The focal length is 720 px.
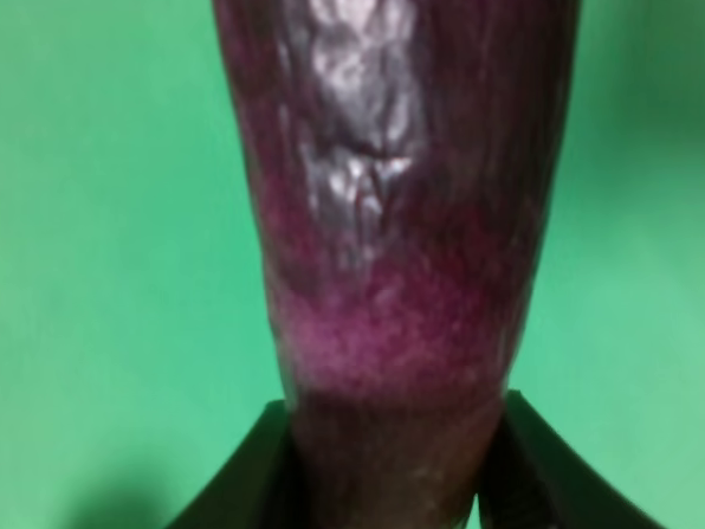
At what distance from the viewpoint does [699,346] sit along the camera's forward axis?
0.31 m

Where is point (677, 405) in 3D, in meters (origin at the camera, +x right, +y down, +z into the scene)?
(0.138, 0.060, 0.307)

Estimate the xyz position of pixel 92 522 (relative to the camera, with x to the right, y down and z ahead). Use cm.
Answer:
(-12.7, 12.6, 35.6)

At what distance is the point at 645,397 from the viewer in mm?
310

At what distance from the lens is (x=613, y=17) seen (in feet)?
1.02

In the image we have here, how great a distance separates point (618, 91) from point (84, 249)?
259 mm

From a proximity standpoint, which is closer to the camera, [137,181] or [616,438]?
[616,438]

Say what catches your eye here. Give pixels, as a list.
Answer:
- eggplant (392, 225)

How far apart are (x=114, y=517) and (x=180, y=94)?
0.682 feet

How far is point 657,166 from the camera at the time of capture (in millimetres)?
309

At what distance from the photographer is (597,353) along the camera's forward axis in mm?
313

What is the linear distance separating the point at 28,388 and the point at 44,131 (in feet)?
0.42

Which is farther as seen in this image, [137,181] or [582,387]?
[137,181]

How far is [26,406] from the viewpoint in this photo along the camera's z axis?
0.36 metres

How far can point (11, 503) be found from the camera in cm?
36.4

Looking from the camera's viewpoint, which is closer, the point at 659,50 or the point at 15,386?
the point at 659,50

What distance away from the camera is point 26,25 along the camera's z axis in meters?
0.36

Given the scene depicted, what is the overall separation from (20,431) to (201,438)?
0.10m
